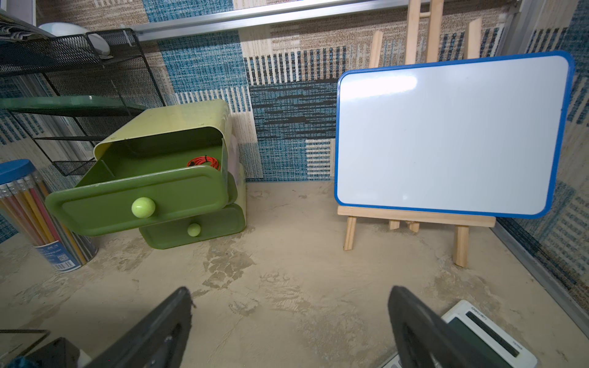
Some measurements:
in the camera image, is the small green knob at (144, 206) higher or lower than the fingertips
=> higher
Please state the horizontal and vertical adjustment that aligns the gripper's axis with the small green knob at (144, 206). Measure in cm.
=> 18.3 to the left, then 5.1 down
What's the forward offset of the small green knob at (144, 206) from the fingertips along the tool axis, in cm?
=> 15.2
